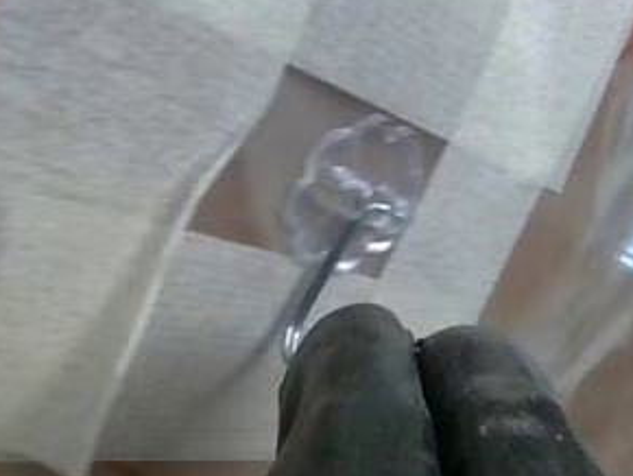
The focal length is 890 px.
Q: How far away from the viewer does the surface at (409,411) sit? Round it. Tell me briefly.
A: 3 inches.
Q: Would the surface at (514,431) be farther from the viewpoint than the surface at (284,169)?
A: nope
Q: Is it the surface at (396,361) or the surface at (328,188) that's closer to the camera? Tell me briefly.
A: Closer: the surface at (396,361)
